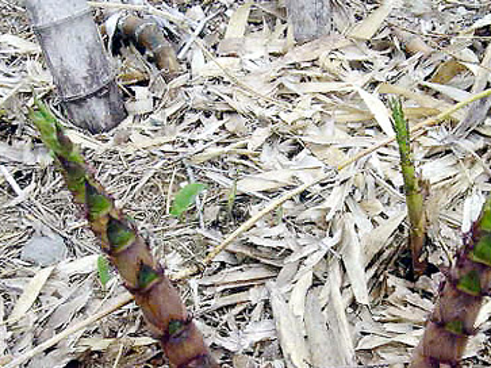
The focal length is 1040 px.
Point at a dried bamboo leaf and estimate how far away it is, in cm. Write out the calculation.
Location: (30, 292)
Opposite edges: (11, 319), (49, 267)
Apparent span = √((49 − 11)² + (319 − 267)²) = 64 px
True span ≈ 9.5 cm
Depth = focal length × true span / apparent span = 1040 × 9.5 / 64 = 154.4 cm
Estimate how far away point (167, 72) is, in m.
1.870
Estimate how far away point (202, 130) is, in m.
1.760
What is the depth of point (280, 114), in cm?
176.3
